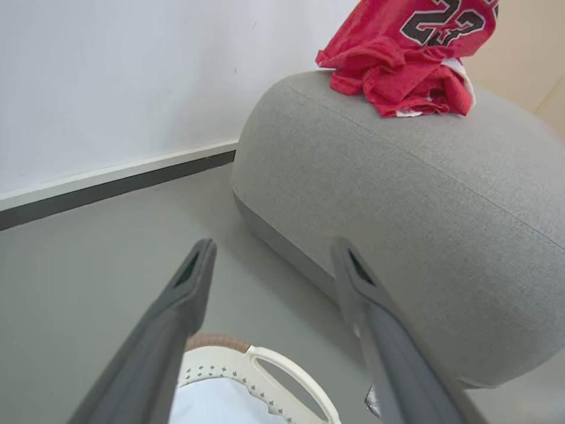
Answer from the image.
**Question:** What's the depth to the seat located at (419,200)? Tell me briefly.
**Answer:** The seat located at (419,200) sits 36.2 cm from the camera.

**Question:** Please determine whether pixel (341,403) is closer to the camera than the dark skirting located at (66,200). Answer yes or no.
**Answer:** Yes

**Question:** Which one's nearer, pixel (219,88) or pixel (5,69)? Use a full sentence.
**Answer:** Of pixel (219,88) and pixel (5,69), nearest the camera position is pixel (5,69).

**Question:** In this picture, how far from the camera is pixel (415,291)? Tell me briefly.
**Answer:** Pixel (415,291) sits 38.8 cm from the camera.

**Question:** What's the depth to pixel (514,307)? Answer in a sentence.
**Answer:** The distance between the camera and pixel (514,307) comes out to 33.1 cm.

**Question:** What distance is pixel (443,108) from the camera at? Use a full sentence.
**Answer:** In this image, the depth of pixel (443,108) is roughly 42.9 cm.

**Question:** Looking at this photo, what's the depth of pixel (416,234)? Tell me briefly.
**Answer:** The distance from the camera to pixel (416,234) is 36.7 cm.

**Question:** Please determine how far apart the dark skirting located at (66,200) and the seat located at (419,200) are. Use a full sentence.
**Answer:** Between the dark skirting located at (66,200) and the seat located at (419,200), the distance is 59.8 cm.

